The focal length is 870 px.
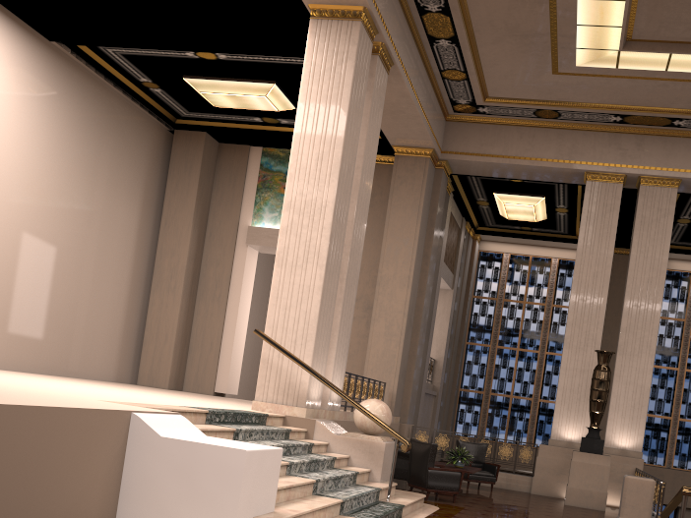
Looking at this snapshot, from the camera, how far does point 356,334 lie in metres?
17.7

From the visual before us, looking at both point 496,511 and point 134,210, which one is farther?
point 134,210

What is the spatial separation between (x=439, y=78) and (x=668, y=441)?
12.5 m

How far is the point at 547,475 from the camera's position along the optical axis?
1594 centimetres

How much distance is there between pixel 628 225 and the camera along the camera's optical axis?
20730mm

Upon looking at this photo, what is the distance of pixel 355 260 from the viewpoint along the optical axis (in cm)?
1274

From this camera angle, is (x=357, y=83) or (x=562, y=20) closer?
(x=357, y=83)

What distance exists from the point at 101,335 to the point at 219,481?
37.7 ft

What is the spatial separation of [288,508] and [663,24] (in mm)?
9797

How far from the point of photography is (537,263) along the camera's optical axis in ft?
80.0

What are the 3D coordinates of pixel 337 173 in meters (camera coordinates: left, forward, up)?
(0.10, 11.53, 1.09)

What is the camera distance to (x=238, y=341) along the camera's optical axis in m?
18.7

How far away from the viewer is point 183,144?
61.3 ft

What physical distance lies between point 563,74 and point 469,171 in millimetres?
3579

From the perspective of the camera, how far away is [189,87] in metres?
16.6

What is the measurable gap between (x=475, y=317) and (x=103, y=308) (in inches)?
445

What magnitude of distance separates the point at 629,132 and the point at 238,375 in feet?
30.8

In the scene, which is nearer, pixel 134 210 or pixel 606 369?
pixel 606 369

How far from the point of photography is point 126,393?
10.6 m

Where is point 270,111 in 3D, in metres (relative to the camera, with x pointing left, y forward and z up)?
(1.42, 17.19, 2.77)

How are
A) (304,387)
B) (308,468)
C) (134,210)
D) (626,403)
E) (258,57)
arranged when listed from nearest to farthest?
(308,468) < (304,387) < (258,57) < (626,403) < (134,210)

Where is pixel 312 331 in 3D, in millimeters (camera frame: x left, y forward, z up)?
(426, 11211, -939)

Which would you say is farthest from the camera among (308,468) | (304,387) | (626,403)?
(626,403)
